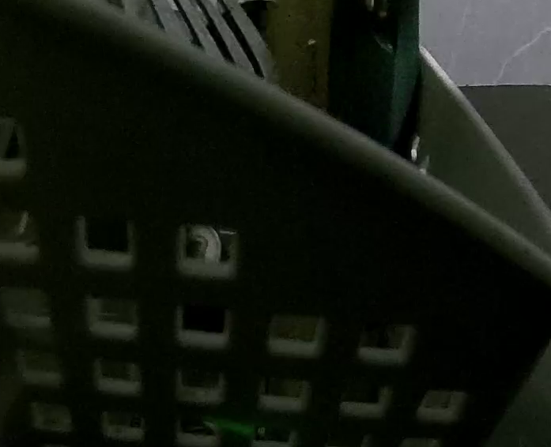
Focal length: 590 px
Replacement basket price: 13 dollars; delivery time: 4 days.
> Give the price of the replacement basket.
13 dollars
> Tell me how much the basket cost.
I can't tell what the basket cost from a photo.
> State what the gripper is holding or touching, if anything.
No gripper or held object is visible.
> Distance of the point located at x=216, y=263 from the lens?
roughly 5.5 centimeters
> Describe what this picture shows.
A dim close-up of a dark plastic basket with rows of square holes, with several items sticking up behind its rim and a grey wall at the upper right.
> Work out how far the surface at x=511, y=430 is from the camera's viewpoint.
roughly 22.1 centimeters
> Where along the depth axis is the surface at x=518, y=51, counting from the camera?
roughly 59.3 centimeters
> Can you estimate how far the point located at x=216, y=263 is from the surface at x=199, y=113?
roughly 1.5 centimeters
